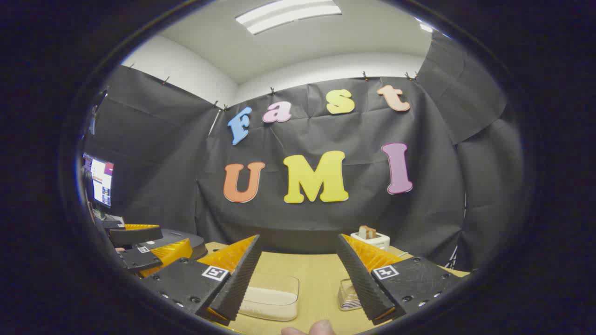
Operator: Which is further off, the spot at pixel [233, 138] or the spot at pixel [401, 230]?
Robot: The spot at pixel [233, 138]
Operator: Range to the spot at pixel [207, 206]?
Robot: 1041 mm
Operator: Say which is nearer to the lens: the spot at pixel [289, 104] or the spot at pixel [359, 116].
Robot: The spot at pixel [359, 116]
Operator: depth from camera for the spot at pixel [265, 169]
Robot: 968 mm
Operator: the spot at pixel [202, 173] further than 3000 mm from cam
(Y/N)
Robot: N
Operator: Not the pixel distance, the real one: how far is the spot at pixel [233, 138] from the spot at pixel [265, 169]?
Robot: 503 mm
Operator: Estimate the real-world distance between the spot at pixel [359, 116] and the spot at pixel [401, 230].
Robot: 805 mm
Operator: How much is the distance from the spot at pixel [289, 104] to the spot at pixel [202, 173]?
Robot: 969 mm
